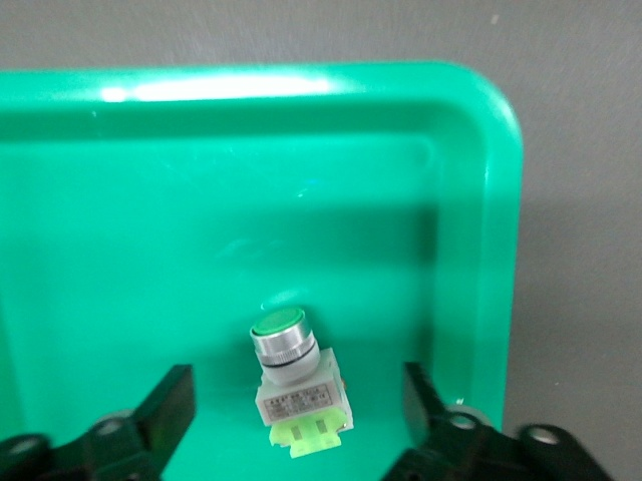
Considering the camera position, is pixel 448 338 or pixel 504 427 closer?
pixel 448 338

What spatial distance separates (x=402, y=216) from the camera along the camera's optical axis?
18.4 centimetres

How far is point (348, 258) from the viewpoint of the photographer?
0.188m

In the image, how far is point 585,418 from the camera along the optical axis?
0.684 ft

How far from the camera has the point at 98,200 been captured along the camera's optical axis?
18.3 centimetres

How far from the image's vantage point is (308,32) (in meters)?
0.168

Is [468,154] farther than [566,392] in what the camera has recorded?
No

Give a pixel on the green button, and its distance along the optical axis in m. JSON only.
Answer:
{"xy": [293, 383], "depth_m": 0.173}

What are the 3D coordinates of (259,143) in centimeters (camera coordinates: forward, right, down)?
(17.7, -3.0, -4.6)

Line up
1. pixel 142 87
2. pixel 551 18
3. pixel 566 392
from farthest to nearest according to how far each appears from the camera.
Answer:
pixel 566 392 > pixel 551 18 > pixel 142 87

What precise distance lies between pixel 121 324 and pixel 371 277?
0.420ft

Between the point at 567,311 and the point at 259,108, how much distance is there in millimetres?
178

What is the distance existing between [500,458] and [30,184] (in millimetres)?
217

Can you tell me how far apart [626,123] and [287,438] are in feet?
0.692

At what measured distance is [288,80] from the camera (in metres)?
0.145

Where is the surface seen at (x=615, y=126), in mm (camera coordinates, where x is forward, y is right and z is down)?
(176, 133, -54)

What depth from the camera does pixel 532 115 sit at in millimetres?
175

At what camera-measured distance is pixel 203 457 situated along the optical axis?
213 millimetres
